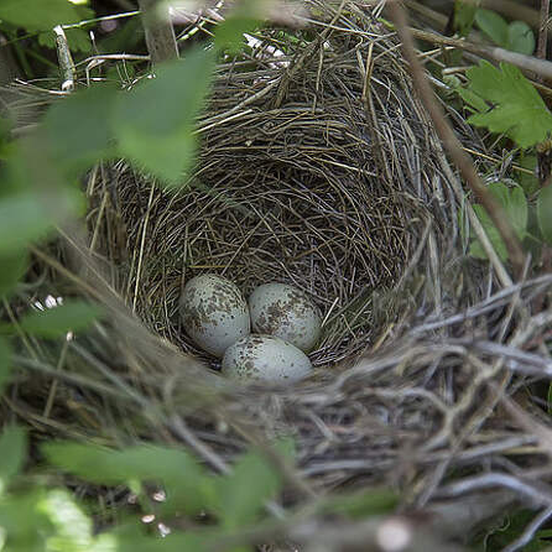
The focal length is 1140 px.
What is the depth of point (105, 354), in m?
0.254
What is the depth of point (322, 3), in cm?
32.0
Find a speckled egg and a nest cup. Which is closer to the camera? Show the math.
Speckled egg: at (265, 360), depth ≈ 31.9 cm
Nest cup: at (291, 194), depth ≈ 35.4 cm
Depths: 31.9 < 35.4
Closer: speckled egg
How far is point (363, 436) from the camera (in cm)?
24.9
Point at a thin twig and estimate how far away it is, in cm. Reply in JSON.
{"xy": [64, 60], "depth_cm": 31.1}
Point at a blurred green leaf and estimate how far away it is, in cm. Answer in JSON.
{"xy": [135, 469], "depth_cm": 21.3}
